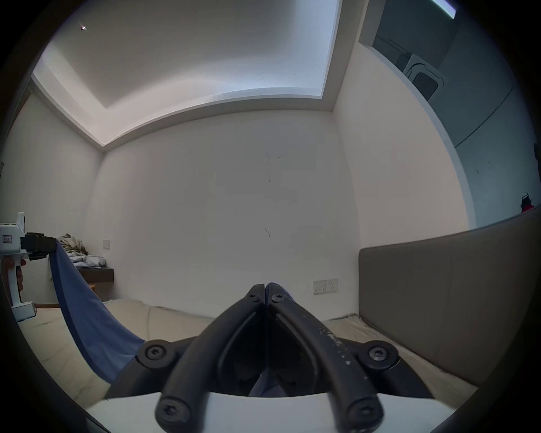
How far is the spot at (348, 232) from where the picture was taken? Use centimeters.
108.6
What's the range from the camera to the spot at (189, 200)? Use centimeters.
119.5
Is the spot at (210, 271) located more distant from the camera compared to the spot at (317, 145)? Reply YES or NO.
NO
